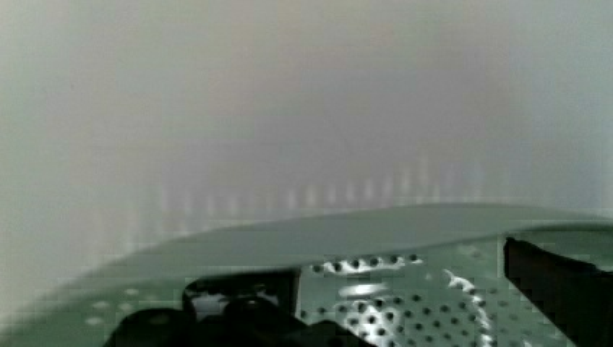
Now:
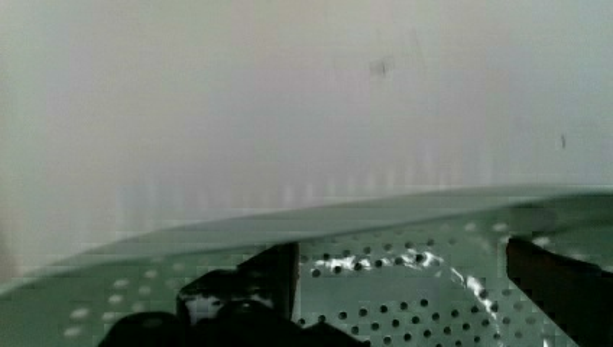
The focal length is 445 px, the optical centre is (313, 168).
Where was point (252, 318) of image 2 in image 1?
on the gripper
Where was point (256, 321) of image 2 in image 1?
on the gripper
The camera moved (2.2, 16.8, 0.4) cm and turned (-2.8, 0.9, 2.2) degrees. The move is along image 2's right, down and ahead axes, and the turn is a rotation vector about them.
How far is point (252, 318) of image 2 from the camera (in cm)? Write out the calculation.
In image 1: it moves with the camera, so can't triangulate
Depth: about 9.8 cm
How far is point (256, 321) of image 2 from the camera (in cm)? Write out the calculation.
In image 1: it moves with the camera, so can't triangulate
Depth: about 9.7 cm
